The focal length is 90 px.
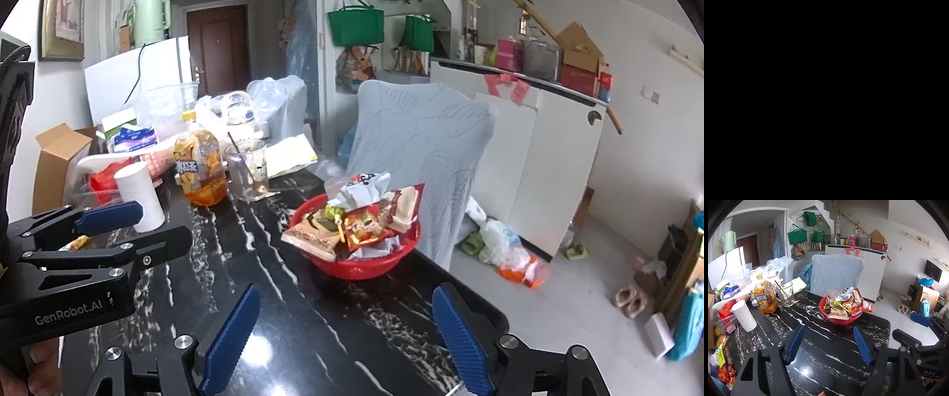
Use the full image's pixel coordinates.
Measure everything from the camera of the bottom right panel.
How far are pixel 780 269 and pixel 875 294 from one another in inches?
63.87

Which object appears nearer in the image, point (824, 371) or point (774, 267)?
point (824, 371)

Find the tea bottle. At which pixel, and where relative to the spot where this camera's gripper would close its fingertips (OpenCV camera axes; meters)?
(764, 296), offset (-0.283, -0.060, 0.212)

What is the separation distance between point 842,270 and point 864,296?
1.26m

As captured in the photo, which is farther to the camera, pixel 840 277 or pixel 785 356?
pixel 840 277

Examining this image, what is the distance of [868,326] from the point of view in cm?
35.1

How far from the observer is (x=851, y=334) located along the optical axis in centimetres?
32.2

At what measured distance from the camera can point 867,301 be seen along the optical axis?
1.78 meters

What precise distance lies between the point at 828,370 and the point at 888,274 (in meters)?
2.75

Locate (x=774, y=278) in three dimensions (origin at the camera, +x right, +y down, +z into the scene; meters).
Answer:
(-0.342, -0.150, 0.508)

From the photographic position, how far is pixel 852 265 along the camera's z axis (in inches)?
24.69

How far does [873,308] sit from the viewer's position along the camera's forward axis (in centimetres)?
154.5

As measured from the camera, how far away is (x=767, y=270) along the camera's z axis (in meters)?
0.48

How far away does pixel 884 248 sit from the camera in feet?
3.75

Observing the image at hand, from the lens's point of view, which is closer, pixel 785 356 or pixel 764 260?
pixel 785 356

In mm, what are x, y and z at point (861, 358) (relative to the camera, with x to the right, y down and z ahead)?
(107, 179, 239)

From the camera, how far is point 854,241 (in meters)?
1.26

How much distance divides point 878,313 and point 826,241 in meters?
2.54
